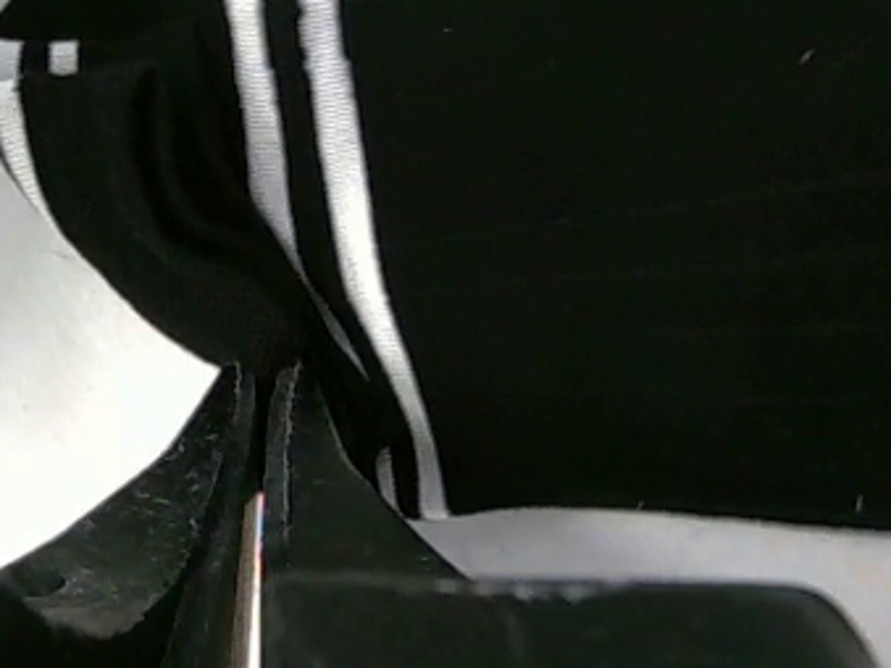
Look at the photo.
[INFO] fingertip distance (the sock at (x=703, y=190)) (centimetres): 7
